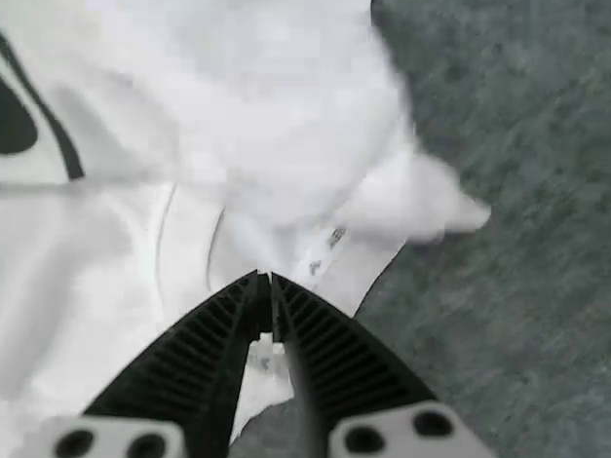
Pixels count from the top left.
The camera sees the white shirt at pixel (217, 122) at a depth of 0.139 m.
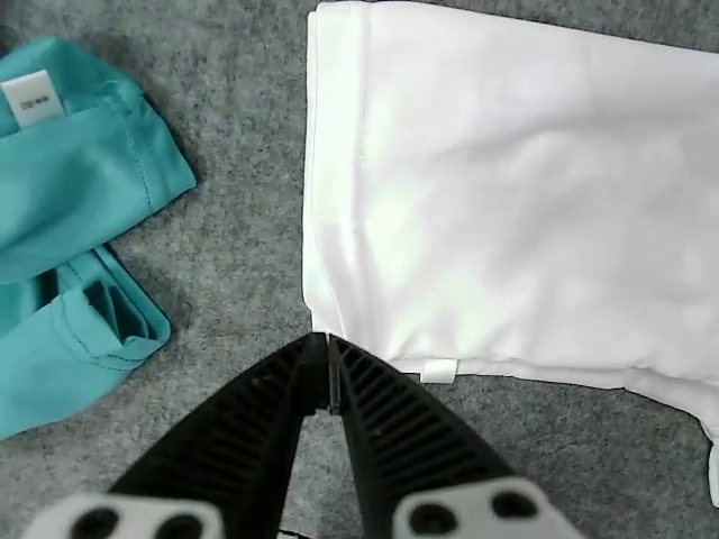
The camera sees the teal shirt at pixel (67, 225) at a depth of 0.192 m.
